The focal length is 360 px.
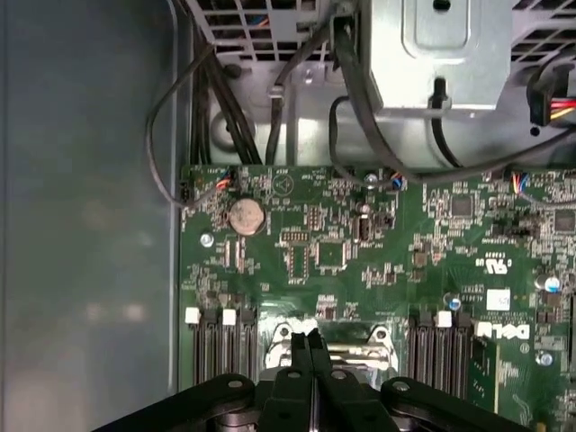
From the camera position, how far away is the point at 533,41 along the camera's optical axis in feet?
0.591

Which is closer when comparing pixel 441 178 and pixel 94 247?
pixel 94 247

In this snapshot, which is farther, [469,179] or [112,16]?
[469,179]

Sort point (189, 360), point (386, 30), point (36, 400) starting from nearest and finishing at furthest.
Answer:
point (36, 400), point (386, 30), point (189, 360)

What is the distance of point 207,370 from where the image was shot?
20.8 cm

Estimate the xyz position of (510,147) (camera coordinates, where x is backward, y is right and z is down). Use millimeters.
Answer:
(-214, 136, -46)

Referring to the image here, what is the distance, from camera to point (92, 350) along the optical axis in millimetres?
127

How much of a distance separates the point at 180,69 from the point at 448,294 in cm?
19.9

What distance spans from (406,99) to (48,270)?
4.96 inches

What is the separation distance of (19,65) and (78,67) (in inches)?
1.08

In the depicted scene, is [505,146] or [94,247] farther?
[505,146]

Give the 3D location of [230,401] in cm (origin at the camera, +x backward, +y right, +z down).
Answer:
(-9.9, -1.5, 5.0)

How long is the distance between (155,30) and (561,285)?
0.845 feet

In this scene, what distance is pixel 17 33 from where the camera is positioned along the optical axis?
89mm

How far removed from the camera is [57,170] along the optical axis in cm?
10.5

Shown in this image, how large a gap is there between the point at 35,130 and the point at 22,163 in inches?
0.42

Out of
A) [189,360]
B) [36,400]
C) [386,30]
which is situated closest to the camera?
[36,400]

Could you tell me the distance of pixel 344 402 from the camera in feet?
0.310

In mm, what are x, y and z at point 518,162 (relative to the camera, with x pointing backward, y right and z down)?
(-203, 134, -35)

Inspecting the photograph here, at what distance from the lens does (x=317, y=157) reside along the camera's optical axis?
0.219 m

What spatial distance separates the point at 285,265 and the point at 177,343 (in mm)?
79

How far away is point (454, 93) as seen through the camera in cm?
12.2

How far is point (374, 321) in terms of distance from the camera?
0.673 feet
